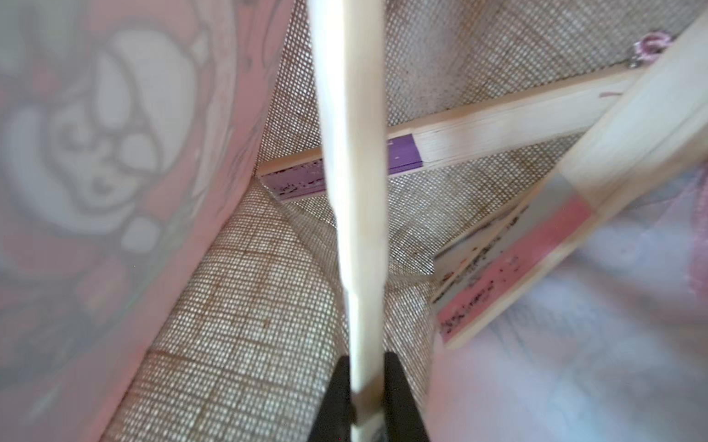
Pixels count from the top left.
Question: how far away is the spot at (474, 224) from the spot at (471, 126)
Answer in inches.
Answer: 2.1 in

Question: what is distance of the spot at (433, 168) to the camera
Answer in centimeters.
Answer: 15.6 cm

